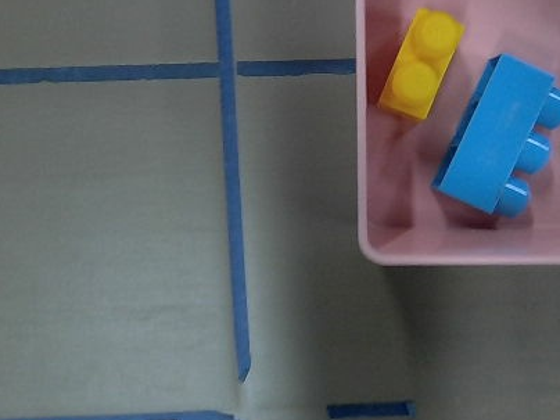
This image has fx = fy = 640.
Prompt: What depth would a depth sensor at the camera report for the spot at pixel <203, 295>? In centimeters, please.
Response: 44.3 cm

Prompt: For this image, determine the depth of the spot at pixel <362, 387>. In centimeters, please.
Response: 44.2 cm

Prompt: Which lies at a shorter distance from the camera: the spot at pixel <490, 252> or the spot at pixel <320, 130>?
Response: the spot at pixel <490, 252>

